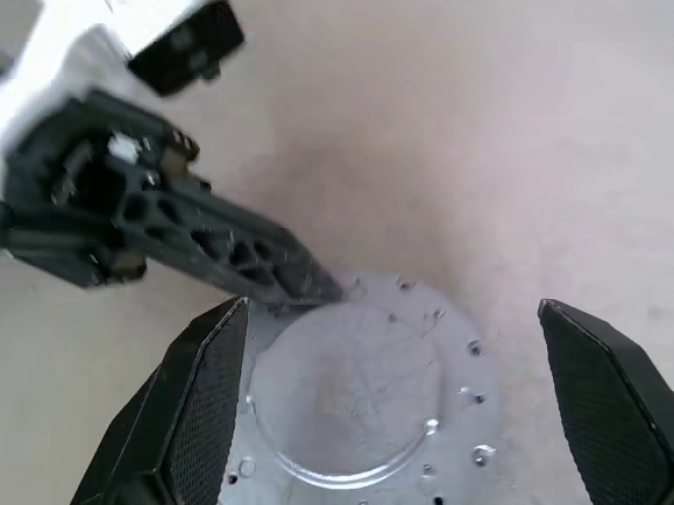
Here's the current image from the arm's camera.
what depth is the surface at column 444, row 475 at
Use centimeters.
Depth: 13.2 cm.
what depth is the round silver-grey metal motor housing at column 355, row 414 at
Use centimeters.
Depth: 14.1 cm.
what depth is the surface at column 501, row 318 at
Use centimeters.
Depth: 17.5 cm.
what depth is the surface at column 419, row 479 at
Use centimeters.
Depth: 13.2 cm.
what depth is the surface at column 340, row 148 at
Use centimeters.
Depth: 23.7 cm.
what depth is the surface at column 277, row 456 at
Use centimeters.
Depth: 13.9 cm.
